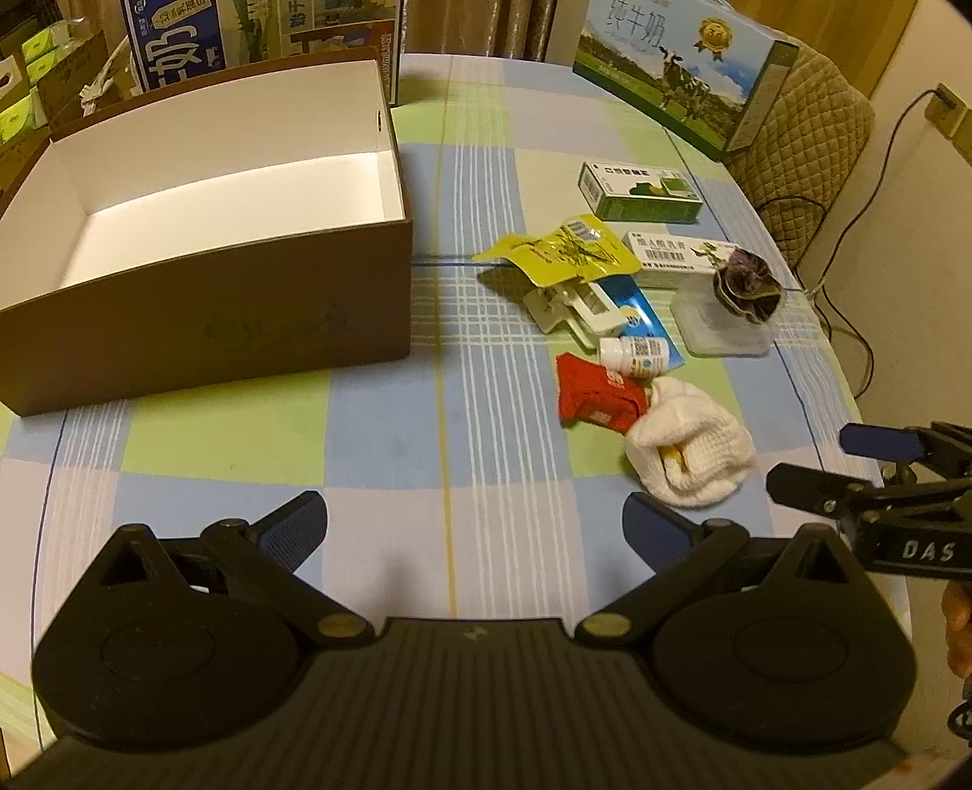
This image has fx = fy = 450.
which direction does the red packet need to be dragged to reach the open brown box at <206, 317>, right or left?
A. right
B. left
B

Does the small white bottle have to move left or right to be centred horizontally in the picture?
A. right
B. left
B

Please state how far the red packet at <593, 394> has to travel left/right, up/down and forward/back, in directions relative to the camera, to get to the white sock at <693, 456>.
A. left: 2.1 inches / up: 1.4 inches / back: 1.4 inches
B. left: 2.1 inches / down: 1.4 inches / back: 1.4 inches
C. right: 2.1 inches / down: 1.4 inches / back: 1.4 inches
D. right: 2.1 inches / up: 1.4 inches / back: 1.4 inches
C

Is the red packet narrow enough to fit between gripper fingers opened all the way to 0.78 inches?
A. Yes
B. No
B

I need the image direction: is the white sock up or down from the open brown box at <206, 317> in this shot?
A. down
B. up
A

